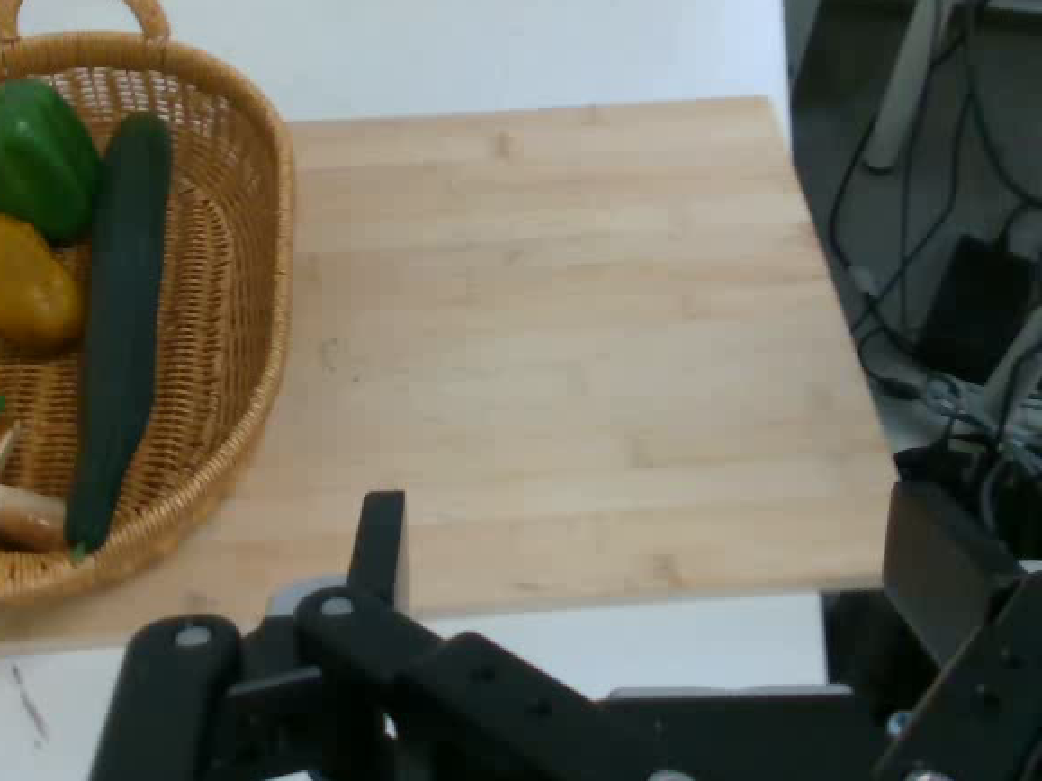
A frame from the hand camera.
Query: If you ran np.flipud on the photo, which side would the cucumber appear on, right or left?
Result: left
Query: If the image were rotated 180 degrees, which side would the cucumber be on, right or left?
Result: right
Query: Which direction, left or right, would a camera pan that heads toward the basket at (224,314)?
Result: left
